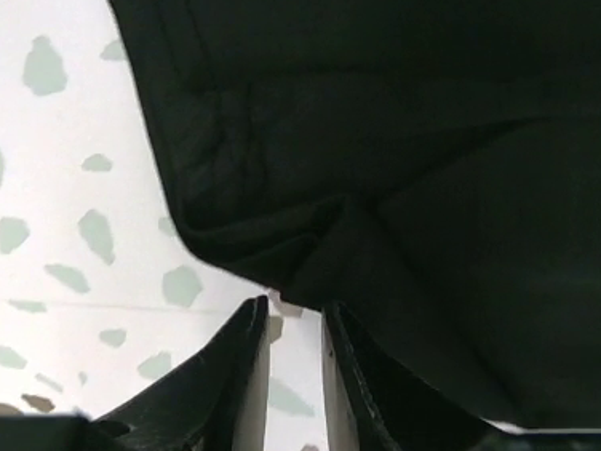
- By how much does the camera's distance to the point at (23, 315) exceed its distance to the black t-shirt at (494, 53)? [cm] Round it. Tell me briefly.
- Approximately 7 cm.
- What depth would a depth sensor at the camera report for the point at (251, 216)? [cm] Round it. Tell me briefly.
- Somewhere near 15 cm.
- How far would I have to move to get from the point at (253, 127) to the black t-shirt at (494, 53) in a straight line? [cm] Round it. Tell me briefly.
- ~5 cm
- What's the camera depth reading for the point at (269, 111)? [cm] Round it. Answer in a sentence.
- The camera is 14 cm from the point at (269, 111).
